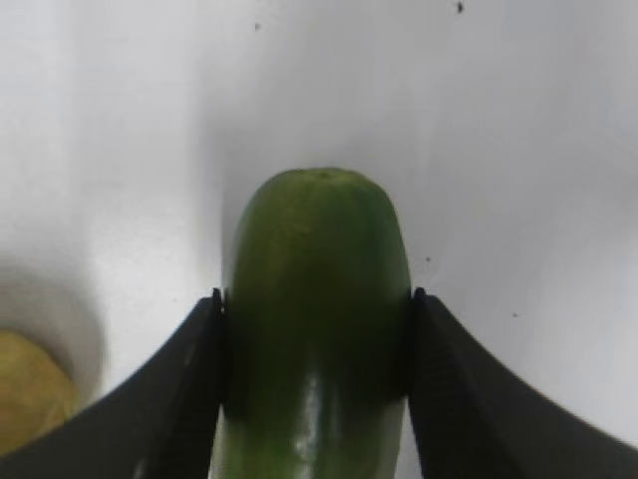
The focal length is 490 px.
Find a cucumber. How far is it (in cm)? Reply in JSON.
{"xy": [317, 294], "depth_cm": 9.7}
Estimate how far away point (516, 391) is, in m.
0.08
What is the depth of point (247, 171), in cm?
12.7
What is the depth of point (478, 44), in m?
0.12
